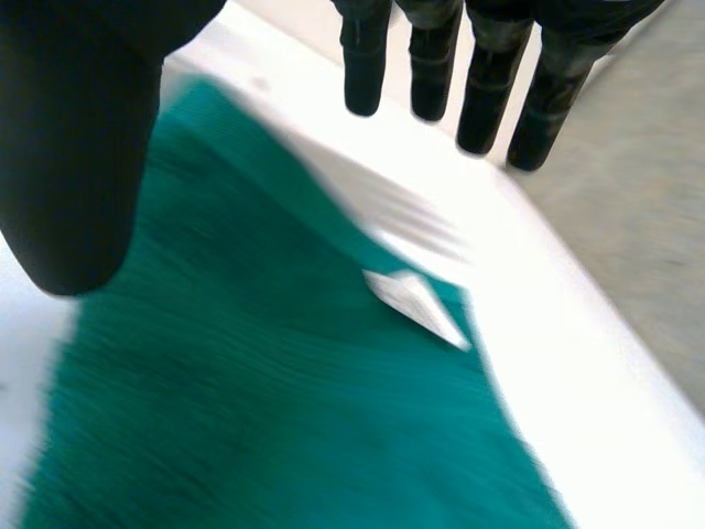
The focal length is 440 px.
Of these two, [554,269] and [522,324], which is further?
[554,269]

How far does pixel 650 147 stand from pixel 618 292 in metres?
0.232

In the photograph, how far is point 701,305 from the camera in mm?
555

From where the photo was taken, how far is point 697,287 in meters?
0.564

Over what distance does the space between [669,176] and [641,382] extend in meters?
0.327

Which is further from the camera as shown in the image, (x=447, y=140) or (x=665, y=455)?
(x=447, y=140)

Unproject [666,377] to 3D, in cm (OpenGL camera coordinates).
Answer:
(41.2, -15.1, -55.6)

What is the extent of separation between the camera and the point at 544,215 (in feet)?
2.543

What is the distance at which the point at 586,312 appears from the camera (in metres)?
0.544

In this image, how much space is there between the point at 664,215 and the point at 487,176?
0.262 meters

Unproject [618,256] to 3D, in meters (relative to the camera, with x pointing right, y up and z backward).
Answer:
(0.410, 0.007, -0.655)

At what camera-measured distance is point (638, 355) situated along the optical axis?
1.798ft

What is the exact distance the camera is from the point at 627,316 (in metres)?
0.620

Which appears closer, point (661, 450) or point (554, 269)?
point (661, 450)

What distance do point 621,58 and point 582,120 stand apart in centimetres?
11.5

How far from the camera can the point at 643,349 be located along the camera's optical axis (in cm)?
57.9

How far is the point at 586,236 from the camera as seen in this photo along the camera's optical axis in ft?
2.309
